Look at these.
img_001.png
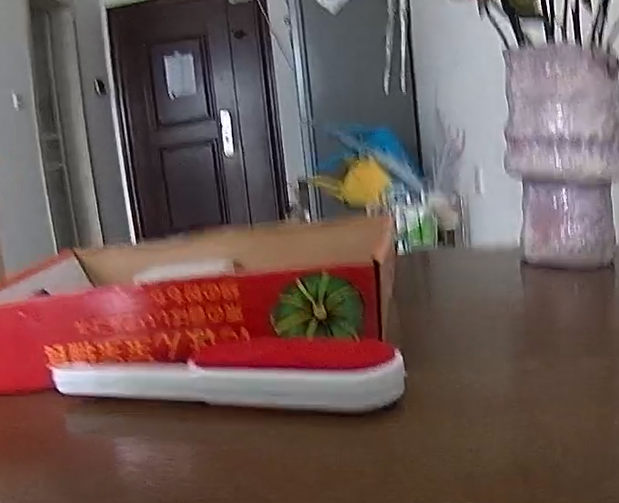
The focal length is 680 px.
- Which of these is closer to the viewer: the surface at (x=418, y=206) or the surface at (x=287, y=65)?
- The surface at (x=418, y=206)
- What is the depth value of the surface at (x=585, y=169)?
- 0.65 m
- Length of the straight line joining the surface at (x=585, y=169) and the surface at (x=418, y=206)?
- 1.52 m
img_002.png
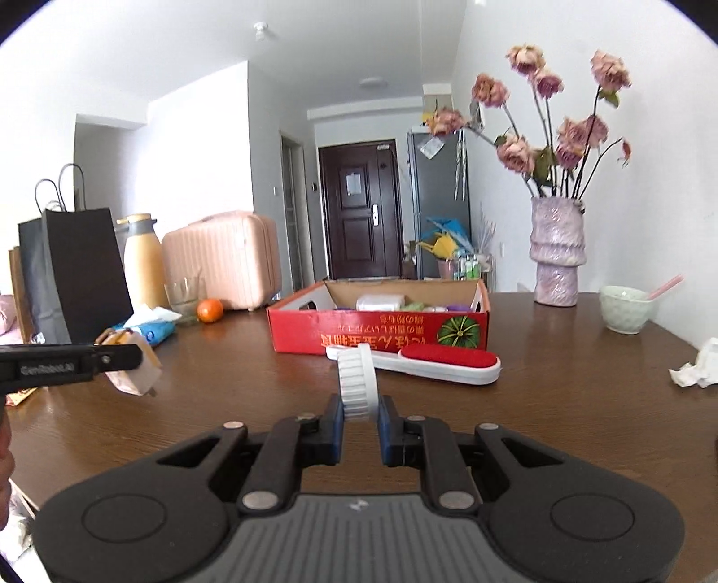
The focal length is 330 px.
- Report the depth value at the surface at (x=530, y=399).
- 0.33 m
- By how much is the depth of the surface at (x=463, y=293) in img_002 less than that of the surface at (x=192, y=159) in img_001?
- 4.35 m
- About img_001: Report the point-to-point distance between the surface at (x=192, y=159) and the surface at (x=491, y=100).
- 3.43 m
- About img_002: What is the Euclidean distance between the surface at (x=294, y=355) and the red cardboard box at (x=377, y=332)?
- 0.14 m
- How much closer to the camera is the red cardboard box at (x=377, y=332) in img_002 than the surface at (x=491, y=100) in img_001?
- 1.37 m
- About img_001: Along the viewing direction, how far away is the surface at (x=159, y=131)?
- 4.93 m
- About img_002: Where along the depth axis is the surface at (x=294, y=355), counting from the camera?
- 0.51 m
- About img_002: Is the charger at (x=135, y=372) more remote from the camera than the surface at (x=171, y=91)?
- No
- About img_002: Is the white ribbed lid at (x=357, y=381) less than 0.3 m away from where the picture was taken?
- Yes
